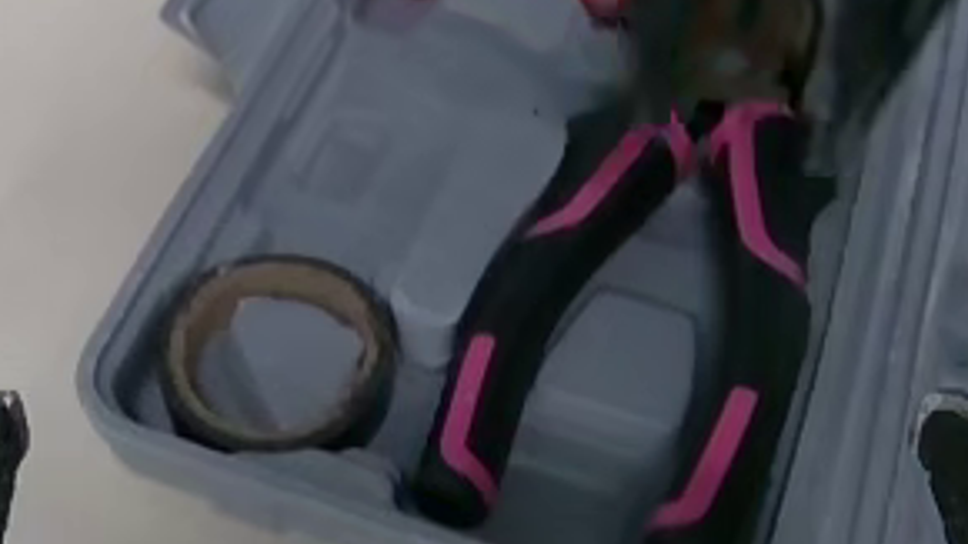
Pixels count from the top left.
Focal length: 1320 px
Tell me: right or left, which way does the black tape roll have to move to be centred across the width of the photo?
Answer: right
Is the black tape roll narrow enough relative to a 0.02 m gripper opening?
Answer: nope
